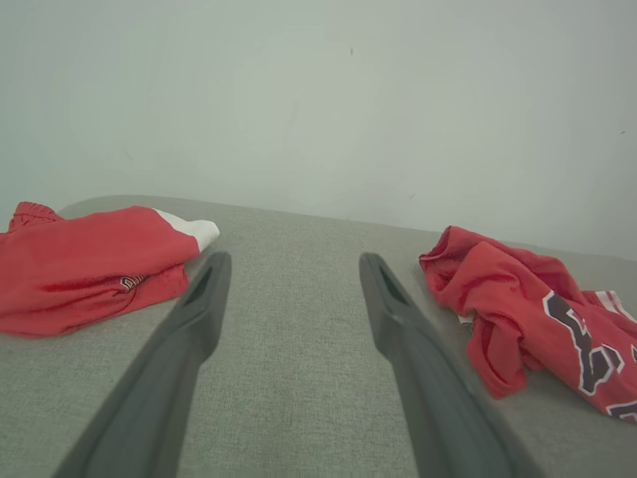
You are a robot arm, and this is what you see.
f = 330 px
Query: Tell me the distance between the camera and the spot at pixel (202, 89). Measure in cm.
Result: approx. 56.0 centimeters
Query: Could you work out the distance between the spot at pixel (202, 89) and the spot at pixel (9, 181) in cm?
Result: approx. 45.8 centimeters
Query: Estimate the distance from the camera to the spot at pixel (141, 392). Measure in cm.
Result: approx. 6.0 centimeters
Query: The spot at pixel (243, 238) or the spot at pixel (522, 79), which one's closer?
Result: the spot at pixel (243, 238)
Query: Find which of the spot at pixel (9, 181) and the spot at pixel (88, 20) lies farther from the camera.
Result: the spot at pixel (9, 181)
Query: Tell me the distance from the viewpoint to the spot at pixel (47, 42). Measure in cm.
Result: approx. 49.6 centimeters
